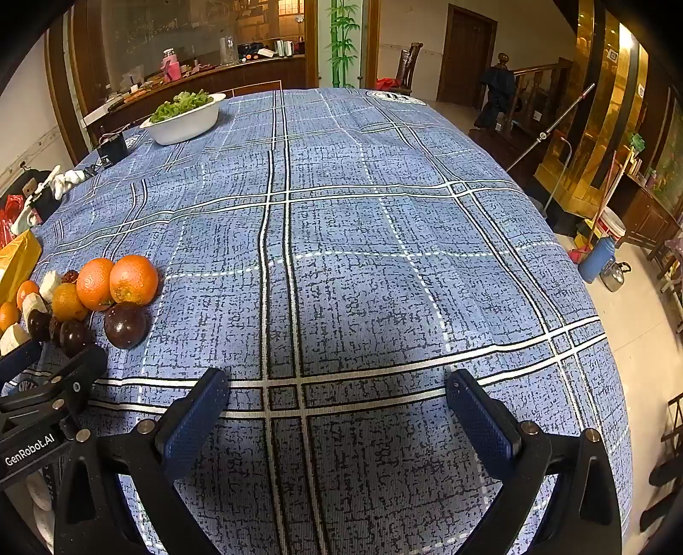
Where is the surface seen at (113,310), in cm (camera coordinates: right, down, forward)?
(-12.5, 0.8, 10.7)

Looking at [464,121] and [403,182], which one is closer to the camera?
[403,182]

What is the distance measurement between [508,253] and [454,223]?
1.82 inches

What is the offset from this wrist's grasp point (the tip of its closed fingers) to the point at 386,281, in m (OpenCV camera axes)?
(0.027, -0.044, 0.015)

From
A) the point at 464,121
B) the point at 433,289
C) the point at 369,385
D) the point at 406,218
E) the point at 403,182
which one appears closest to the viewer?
the point at 369,385

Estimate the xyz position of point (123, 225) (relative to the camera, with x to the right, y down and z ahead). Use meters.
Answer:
(-0.208, -0.068, 0.186)

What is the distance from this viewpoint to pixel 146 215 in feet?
0.627

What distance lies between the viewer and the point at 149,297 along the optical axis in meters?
0.130

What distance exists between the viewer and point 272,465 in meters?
0.089

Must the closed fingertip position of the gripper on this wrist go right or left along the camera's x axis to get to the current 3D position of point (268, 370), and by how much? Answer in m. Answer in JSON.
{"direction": "left", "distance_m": 0.033}

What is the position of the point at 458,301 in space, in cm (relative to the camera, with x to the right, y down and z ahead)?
(6.7, 0.3, 13.5)

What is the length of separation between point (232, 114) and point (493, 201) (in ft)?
1.466

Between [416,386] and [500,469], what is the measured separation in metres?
0.057

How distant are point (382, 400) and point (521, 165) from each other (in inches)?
93.54

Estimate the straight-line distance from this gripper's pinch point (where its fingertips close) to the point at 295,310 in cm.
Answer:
3.7

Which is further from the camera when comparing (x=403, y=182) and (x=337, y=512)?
(x=403, y=182)

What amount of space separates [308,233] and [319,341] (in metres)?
0.078

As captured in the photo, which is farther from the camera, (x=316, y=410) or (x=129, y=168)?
(x=129, y=168)

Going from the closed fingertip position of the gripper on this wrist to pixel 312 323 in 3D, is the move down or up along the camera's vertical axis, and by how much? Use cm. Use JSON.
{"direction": "up", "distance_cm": 2.2}

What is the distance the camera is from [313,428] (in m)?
0.100

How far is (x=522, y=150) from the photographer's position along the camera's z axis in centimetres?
175.6

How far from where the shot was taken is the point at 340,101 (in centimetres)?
37.4

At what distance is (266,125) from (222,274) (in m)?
0.288

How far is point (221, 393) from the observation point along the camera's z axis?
99mm

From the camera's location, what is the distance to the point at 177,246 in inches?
6.49

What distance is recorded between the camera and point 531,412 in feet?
0.309

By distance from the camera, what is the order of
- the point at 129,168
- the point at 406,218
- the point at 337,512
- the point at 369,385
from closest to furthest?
1. the point at 337,512
2. the point at 369,385
3. the point at 406,218
4. the point at 129,168
